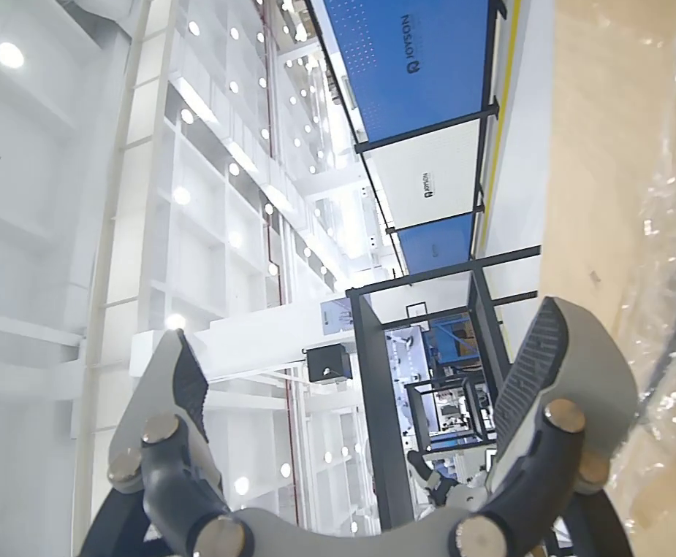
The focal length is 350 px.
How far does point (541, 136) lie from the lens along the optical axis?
1.942 m

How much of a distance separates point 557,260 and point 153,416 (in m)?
0.198

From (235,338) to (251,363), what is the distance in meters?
0.347

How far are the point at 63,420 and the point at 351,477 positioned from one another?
13.062ft

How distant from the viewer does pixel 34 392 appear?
2.954 meters

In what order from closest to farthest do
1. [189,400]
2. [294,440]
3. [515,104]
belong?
[189,400] → [515,104] → [294,440]

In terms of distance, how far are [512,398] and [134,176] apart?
14.064 feet

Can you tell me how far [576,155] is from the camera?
0.453 ft

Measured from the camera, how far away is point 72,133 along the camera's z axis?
151.35 inches

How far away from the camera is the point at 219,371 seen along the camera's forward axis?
401.5 cm

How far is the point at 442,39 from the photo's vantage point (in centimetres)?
221.4

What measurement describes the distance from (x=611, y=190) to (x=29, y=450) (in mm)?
3894

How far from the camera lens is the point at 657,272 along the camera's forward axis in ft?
0.320

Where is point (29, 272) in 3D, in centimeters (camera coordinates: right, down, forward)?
(-276.0, -3.8, 330.6)

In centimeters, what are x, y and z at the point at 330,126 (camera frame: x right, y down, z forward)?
(-13.0, -260.2, 623.8)

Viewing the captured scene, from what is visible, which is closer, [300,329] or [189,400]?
[189,400]

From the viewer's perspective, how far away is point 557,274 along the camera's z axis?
0.189m

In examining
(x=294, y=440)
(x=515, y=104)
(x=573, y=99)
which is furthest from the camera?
(x=294, y=440)

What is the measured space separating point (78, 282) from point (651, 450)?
4.177 metres

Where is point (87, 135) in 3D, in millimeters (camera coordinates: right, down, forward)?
(-2656, -1497, 3900)

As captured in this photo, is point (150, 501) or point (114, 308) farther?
point (114, 308)

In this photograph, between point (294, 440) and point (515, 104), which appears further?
point (294, 440)

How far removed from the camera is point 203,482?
7.6 centimetres
